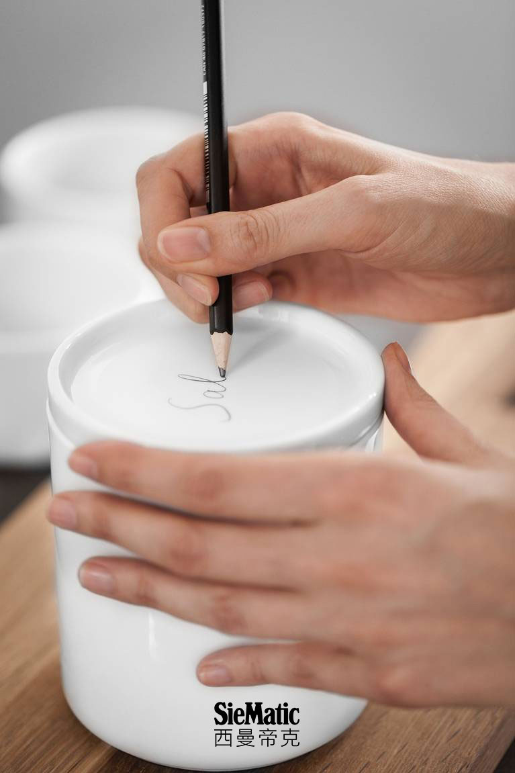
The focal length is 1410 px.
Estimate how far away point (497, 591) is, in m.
0.39
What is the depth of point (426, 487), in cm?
38.2
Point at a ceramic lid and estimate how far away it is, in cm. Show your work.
Position in the image: (190, 393)
Opposite edges: (49, 381), (383, 381)
Size in the image = 383 − 49 = 334 px
Actual size ≈ 10.5 cm
Depth = focal length × actual size / size in the image = 1410 × 10.5 / 334 = 44.3 cm
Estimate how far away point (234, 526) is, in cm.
39.0
